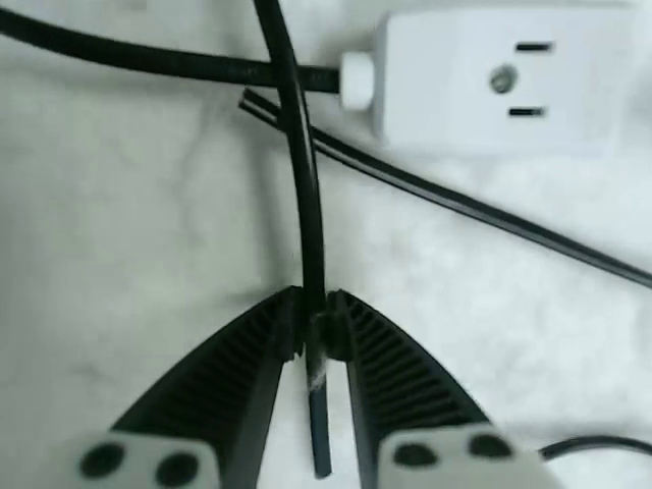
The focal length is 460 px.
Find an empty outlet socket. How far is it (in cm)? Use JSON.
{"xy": [499, 80], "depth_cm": 8.9}
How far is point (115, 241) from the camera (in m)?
0.120
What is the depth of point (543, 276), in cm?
11.9
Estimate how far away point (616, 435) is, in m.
0.131
